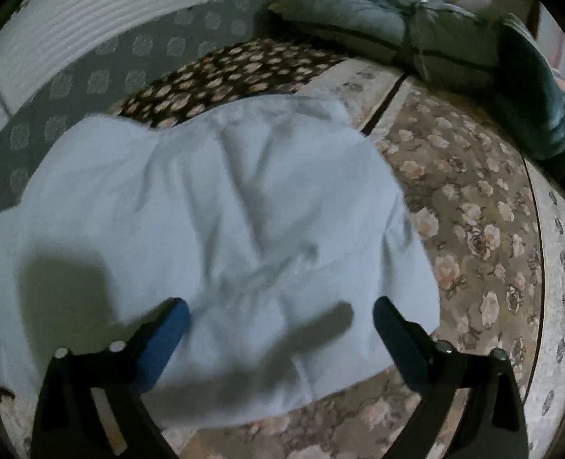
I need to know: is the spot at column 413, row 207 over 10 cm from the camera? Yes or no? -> Yes.
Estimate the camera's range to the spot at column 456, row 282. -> 21 cm, roughly.
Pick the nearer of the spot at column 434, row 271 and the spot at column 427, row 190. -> The spot at column 434, row 271, it seems.
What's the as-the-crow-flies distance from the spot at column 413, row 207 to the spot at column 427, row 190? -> Around 5 cm, point to point.
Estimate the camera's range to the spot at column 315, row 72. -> It's 49 cm away.
